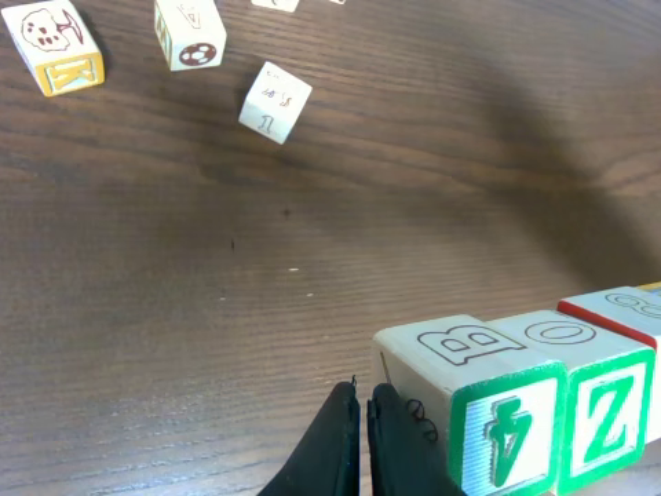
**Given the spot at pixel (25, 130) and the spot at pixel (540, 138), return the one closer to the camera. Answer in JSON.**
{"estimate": "spot at pixel (25, 130)"}

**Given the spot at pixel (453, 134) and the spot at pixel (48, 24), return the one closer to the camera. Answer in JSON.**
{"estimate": "spot at pixel (48, 24)"}

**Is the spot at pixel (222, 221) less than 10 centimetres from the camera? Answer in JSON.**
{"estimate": false}

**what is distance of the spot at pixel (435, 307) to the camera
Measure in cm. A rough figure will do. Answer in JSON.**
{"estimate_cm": 30}

